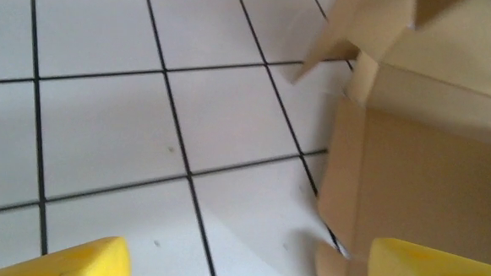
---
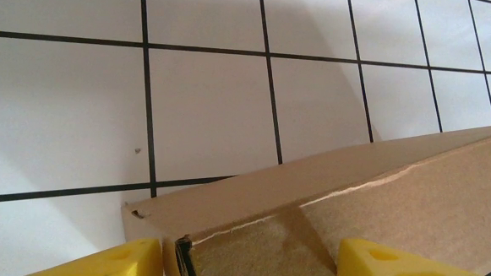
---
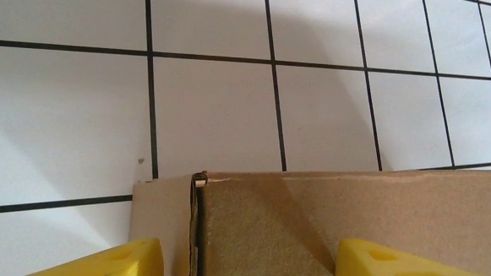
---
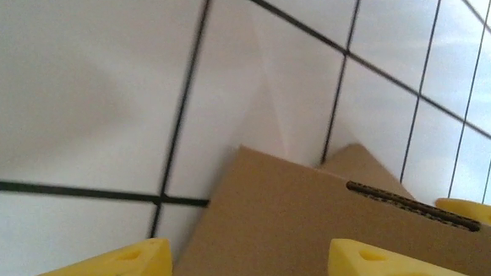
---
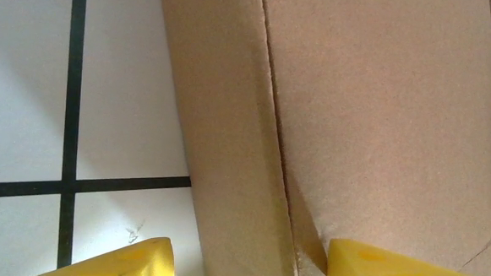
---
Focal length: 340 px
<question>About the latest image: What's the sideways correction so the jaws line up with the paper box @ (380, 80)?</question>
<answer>43 millimeters right</answer>
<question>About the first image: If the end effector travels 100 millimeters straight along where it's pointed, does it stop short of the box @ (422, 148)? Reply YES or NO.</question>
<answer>YES</answer>
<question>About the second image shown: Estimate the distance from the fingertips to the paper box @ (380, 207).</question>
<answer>42 millimeters</answer>
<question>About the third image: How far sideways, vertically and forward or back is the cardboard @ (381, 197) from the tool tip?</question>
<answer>41 millimeters right / 9 millimeters up / 14 millimeters forward</answer>
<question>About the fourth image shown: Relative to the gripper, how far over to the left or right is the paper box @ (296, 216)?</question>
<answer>20 millimeters right</answer>
